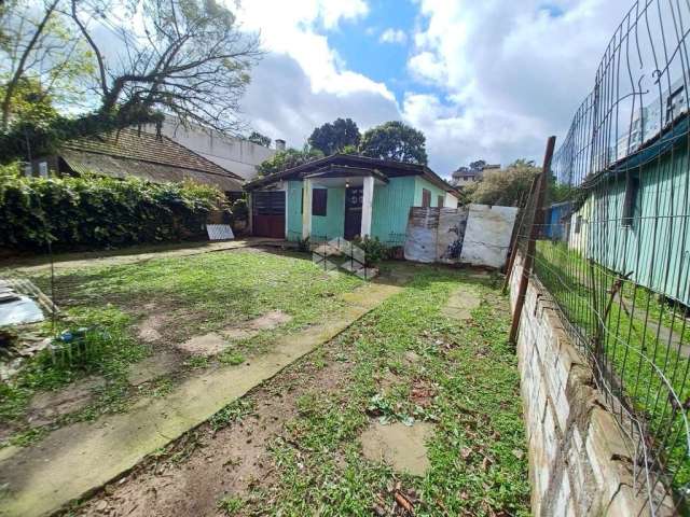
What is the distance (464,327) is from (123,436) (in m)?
3.73

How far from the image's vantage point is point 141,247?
31.7 ft

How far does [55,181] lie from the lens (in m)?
7.78

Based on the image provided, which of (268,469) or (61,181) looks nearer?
(268,469)

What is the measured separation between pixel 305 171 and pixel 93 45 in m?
6.39

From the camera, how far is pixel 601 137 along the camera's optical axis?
160cm

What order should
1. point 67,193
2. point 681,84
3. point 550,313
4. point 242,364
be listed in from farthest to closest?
point 67,193, point 242,364, point 550,313, point 681,84

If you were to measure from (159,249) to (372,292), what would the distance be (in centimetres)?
729

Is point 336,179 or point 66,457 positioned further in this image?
point 336,179

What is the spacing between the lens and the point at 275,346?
11.1 ft

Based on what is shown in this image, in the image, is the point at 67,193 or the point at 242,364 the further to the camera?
the point at 67,193

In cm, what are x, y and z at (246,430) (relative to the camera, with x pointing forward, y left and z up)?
(216, 70, -123)

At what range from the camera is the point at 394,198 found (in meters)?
10.2

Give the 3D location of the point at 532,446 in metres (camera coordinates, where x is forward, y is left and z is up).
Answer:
(1.90, -1.17, -1.18)

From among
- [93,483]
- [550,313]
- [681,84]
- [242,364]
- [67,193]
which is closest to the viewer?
[681,84]

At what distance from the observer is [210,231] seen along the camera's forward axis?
12.2m

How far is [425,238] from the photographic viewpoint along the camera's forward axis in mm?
9039

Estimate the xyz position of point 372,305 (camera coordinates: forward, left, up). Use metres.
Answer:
(4.99, -0.45, -0.77)

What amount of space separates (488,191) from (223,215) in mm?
17076

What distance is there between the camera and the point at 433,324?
4.16m

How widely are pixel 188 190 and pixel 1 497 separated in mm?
11477

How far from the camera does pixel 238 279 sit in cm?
610

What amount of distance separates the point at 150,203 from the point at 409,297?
30.4 feet
